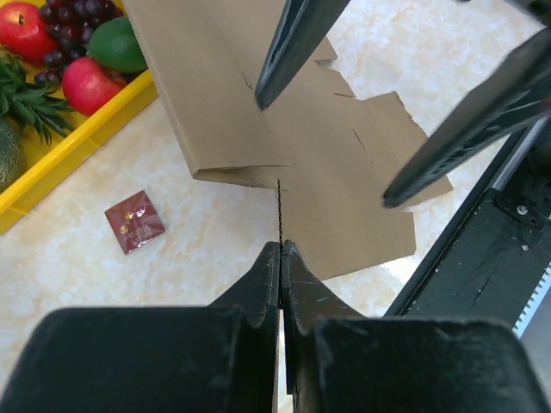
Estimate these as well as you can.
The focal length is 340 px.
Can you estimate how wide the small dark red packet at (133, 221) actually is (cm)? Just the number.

6

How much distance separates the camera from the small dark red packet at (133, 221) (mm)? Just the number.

444

